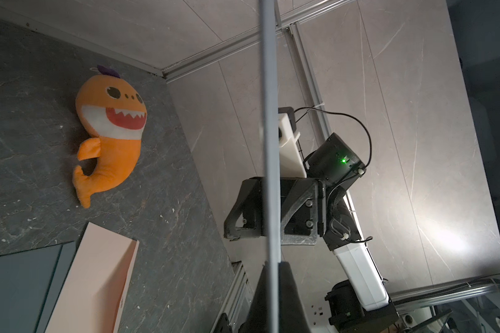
Sorting detections by x ascending, would the orange fish toy at (110,105) come after or before an object sitting exactly at the image centre?
Answer: Before
For a person standing where the camera is and facing the same way, which hand, left or right, is nearer to the orange fish toy at (110,105)?
Answer: Left
After a quarter turn to the right, which edge would the pink envelope at (81,329) be closer to, the bottom or top?
Answer: Top
